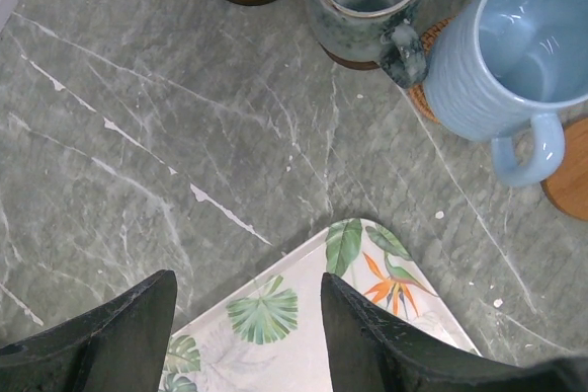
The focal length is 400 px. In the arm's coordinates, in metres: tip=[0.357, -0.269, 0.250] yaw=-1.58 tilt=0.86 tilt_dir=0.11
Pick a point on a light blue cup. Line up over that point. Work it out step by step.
Light blue cup: pixel (510, 59)
Spot straight below the gripper: (304, 248)
Gap right in the image: about 0.162 m
Gap up in the image: about 0.148 m
Image right, in the arm's axes = (cos(yaw), sin(yaw)) = (cos(-1.58), sin(-1.58)) = (-0.009, -1.000)
Image up, in the arm's axes = (-sin(yaw), cos(yaw)) = (1.000, -0.009)
Move = gap right * image right + gap up * image up = 0.162 * (-0.009, -1.000) + 0.148 * (1.000, -0.009) = (0.147, -0.163) m
Goal = tip + move = (0.357, -0.269) + (0.147, -0.163) = (0.504, -0.432) m
Length of the move = sqrt(0.147^2 + (-0.163)^2) = 0.219 m
Already lined up (within 0.02 m)? 0.219 >= 0.02, so no
